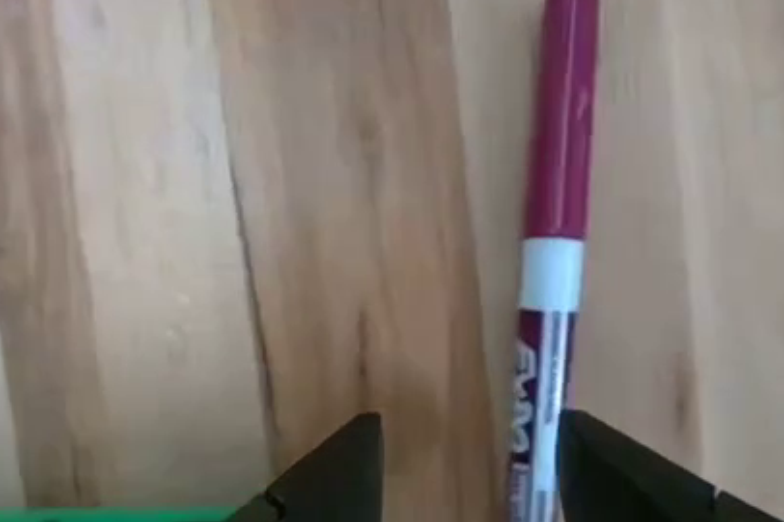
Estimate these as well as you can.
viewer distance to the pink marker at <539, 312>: 11.6 cm.
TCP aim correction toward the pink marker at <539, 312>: Right by 1.2 cm, up by 1.8 cm.
